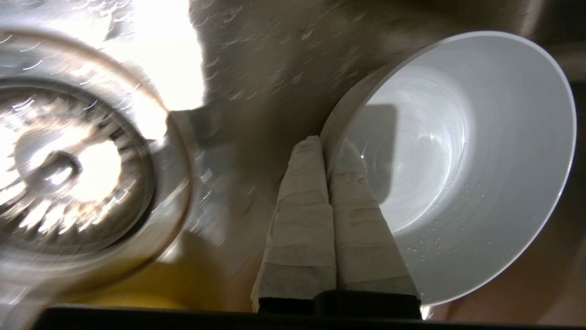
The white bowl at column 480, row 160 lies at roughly 165 mm from the camera.
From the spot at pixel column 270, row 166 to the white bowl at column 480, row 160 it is 119 mm.
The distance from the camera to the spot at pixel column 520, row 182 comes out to 153 mm.
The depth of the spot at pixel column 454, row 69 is 143 mm.
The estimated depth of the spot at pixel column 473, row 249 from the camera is 159 mm.
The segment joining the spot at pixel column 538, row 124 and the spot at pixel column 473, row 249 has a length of 71 mm.
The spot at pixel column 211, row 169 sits 153 mm from the camera.
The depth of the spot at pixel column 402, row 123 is 160 mm.
